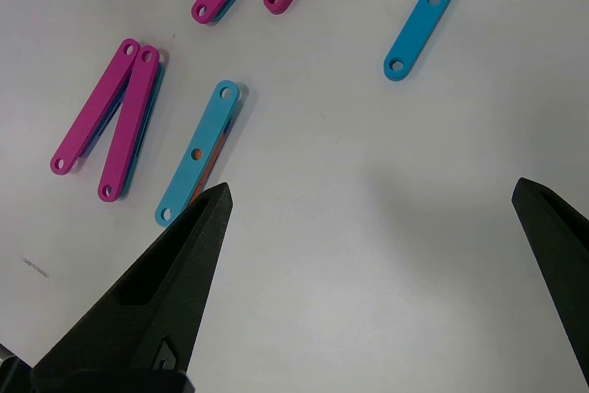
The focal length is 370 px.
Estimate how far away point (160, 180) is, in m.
0.293
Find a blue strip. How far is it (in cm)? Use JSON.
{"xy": [400, 50], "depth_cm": 24.5}
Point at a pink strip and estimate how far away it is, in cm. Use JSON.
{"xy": [100, 99], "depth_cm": 30.0}
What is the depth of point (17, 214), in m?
0.329
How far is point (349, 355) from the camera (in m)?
0.241
